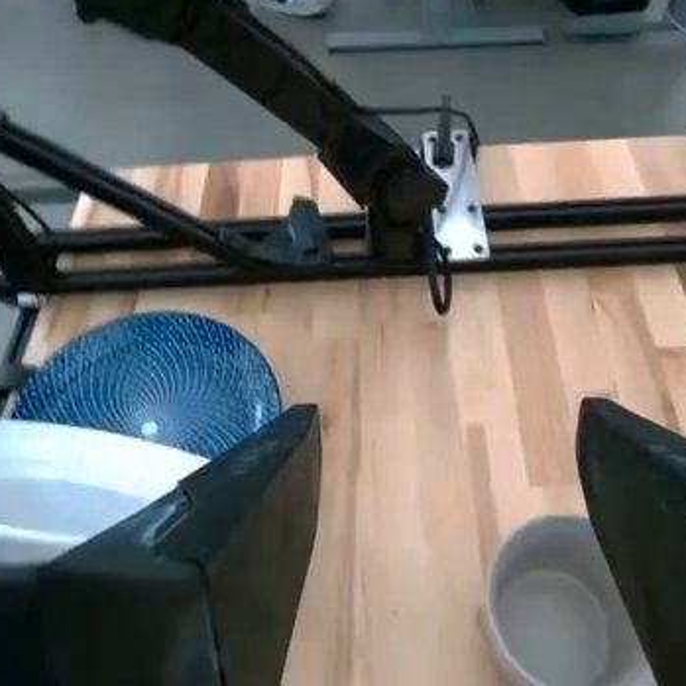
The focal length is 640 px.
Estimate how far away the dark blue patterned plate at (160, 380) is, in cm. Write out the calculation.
Real size ~ 20.3 cm
Edges: (55, 355), (280, 402)
Size in the image = sqrt((280 - 55)**2 + (402 - 355)**2) = 230 px
Depth = focal length * real size / size in the image = 640 * 20.3 / 230 = 56.5 cm
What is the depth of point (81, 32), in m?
2.262
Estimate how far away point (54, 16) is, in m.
2.340
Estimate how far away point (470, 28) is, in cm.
212.6
